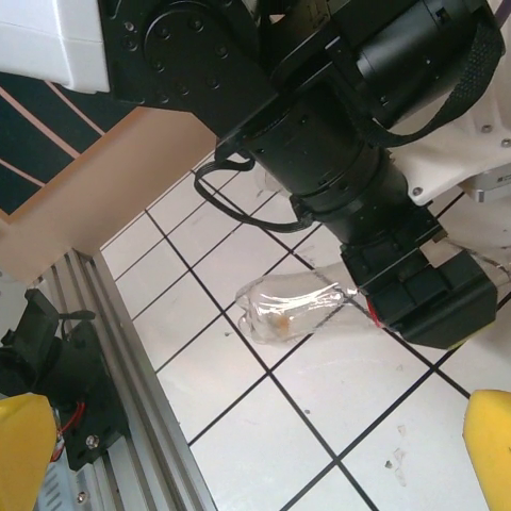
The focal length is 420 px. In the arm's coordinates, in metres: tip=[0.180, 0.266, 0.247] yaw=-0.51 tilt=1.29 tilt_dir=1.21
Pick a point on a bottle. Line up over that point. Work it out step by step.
Bottle: at (287, 308)
Where the gripper would land: below the image
Offset right in the image ≈ -0.077 m
Offset up in the image ≈ 0.220 m
Image right, in the arm's axes = (cos(yaw), sin(yaw)) = (cos(-0.51), sin(-0.51)) = (0.873, -0.488)
Image up, in the arm's axes = (-sin(yaw), cos(yaw)) = (0.488, 0.873)
Move = offset right × image right + offset up × image up = -0.077 × (0.873, -0.488) + 0.220 × (0.488, 0.873) = (0.040, 0.230) m
Target = tip + move = (0.180, 0.266) + (0.040, 0.230) = (0.220, 0.496) m
Distance to move = √(0.040² + 0.230²) = 0.233 m
Lined up already (within 0.02 m)? 0.233 ≥ 0.02, so no
